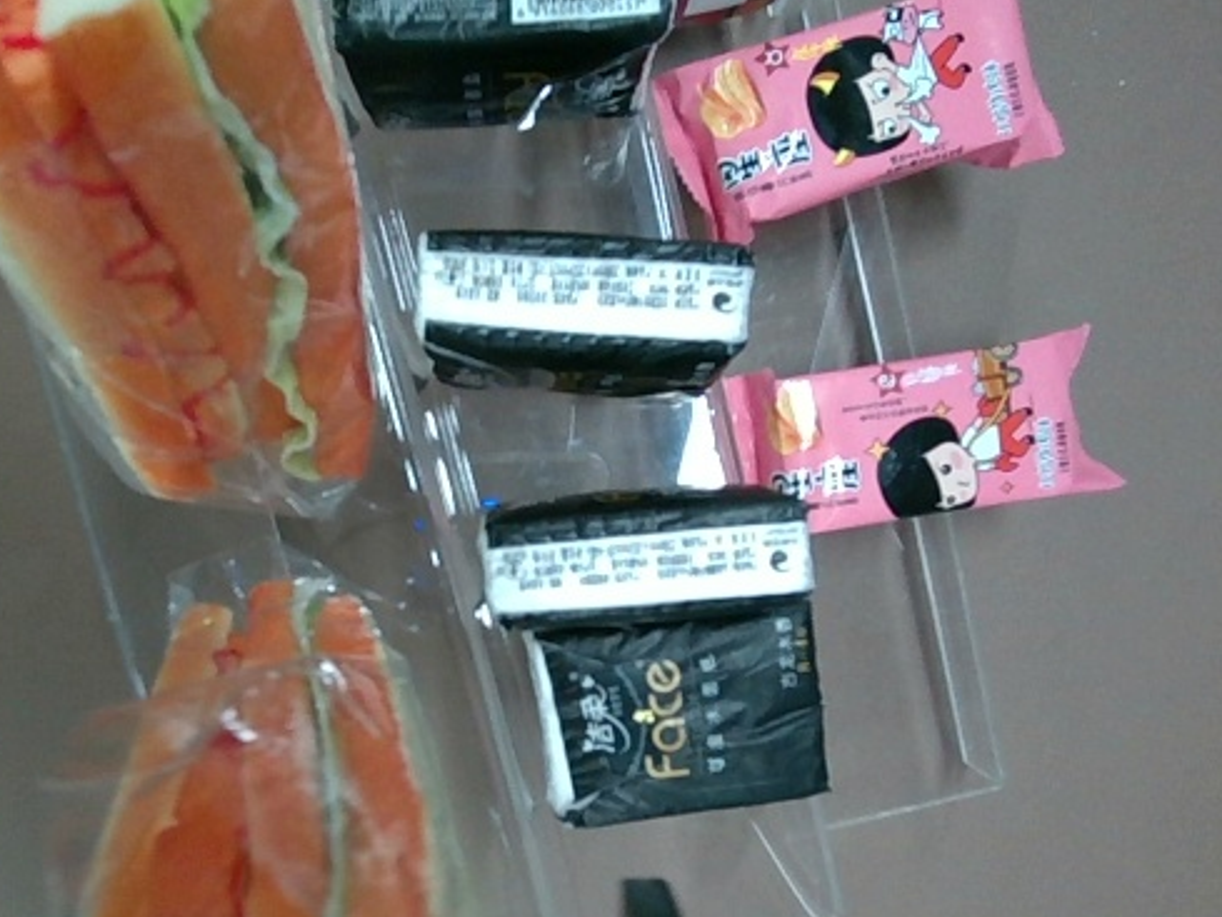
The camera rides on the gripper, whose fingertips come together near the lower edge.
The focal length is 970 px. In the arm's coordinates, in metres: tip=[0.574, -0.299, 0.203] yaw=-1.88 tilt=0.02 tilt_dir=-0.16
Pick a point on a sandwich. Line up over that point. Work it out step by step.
Sandwich: at (283, 833)
Spot straight below the gripper: (432, 911)
Gap right in the picture: about -0.020 m
Gap up in the picture: about 0.020 m
Picture right, in the arm's axes = (cos(yaw), sin(yaw)) = (cos(-1.88), sin(-1.88)) = (-0.304, -0.953)
Picture up, in the arm's axes = (-sin(yaw), cos(yaw)) = (0.953, -0.304)
Move = gap right * picture right + gap up * picture up = -0.020 * (-0.304, -0.953) + 0.020 * (0.953, -0.304) = (0.025, 0.013) m
Target = tip + move = (0.574, -0.299) + (0.025, 0.013) = (0.599, -0.286) m
Distance to move = sqrt(0.025^2 + 0.013^2) = 0.028 m
Lined up before the move (within 0.02 m)? 0.028 >= 0.02, so no
